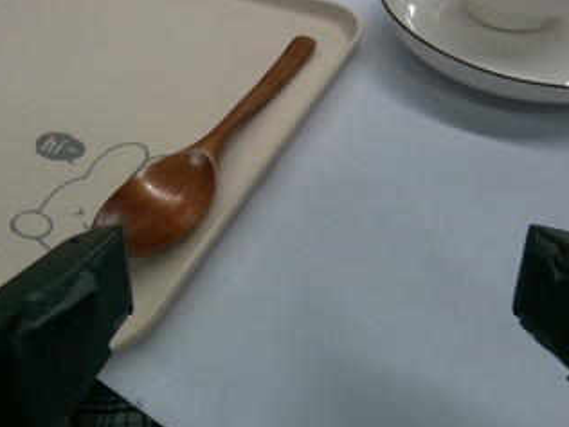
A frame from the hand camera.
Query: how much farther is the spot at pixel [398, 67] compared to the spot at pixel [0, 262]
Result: approx. 7.2 centimeters
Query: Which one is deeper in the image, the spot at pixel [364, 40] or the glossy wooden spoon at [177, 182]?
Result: the spot at pixel [364, 40]
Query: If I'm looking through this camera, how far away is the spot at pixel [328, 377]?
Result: approx. 14.5 centimeters
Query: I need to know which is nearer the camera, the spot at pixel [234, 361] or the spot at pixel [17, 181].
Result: the spot at pixel [234, 361]
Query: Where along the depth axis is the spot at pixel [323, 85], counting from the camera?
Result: approx. 22.7 centimeters
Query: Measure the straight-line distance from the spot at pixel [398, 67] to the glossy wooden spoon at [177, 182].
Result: approx. 16.1 centimeters
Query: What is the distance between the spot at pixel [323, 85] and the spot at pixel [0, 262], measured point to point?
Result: approx. 18.6 centimeters
